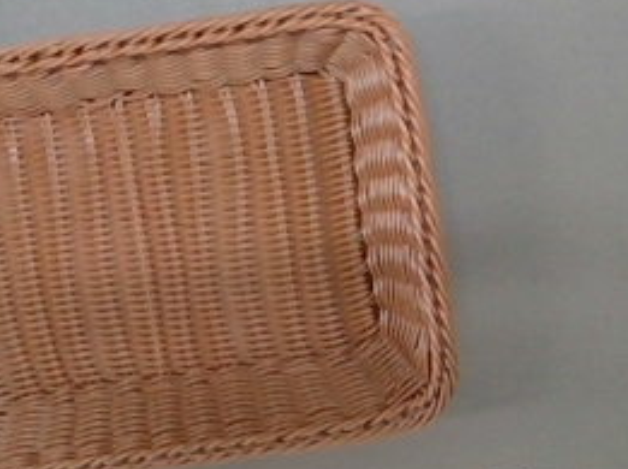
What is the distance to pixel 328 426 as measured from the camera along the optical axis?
52.9 centimetres

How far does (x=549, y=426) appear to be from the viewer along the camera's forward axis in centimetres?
60.5

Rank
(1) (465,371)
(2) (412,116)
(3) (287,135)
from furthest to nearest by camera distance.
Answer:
(1) (465,371)
(3) (287,135)
(2) (412,116)

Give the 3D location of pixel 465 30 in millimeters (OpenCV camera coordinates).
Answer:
(91, -124, 557)

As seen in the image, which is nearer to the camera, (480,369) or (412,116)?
(412,116)

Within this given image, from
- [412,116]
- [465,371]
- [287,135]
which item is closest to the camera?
[412,116]

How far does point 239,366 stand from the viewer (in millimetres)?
578

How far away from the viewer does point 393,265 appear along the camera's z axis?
0.550 metres

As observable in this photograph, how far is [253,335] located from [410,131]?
0.164 metres

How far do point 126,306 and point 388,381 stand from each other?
6.41 inches

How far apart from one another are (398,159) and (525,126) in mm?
102

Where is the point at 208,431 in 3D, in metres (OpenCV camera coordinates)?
(-0.060, 0.110, 0.535)

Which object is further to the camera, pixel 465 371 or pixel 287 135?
pixel 465 371

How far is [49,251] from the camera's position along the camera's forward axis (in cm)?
56.0

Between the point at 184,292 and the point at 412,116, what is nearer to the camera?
the point at 412,116

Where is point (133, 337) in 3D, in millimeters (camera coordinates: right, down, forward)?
(-110, 62, 573)

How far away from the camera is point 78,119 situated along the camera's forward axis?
1.792ft

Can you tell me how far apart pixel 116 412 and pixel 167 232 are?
0.110m

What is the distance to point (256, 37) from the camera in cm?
49.2

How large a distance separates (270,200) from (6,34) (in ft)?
0.612

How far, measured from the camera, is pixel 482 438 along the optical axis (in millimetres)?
603

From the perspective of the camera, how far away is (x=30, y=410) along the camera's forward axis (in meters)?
0.567

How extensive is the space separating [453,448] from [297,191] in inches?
7.54
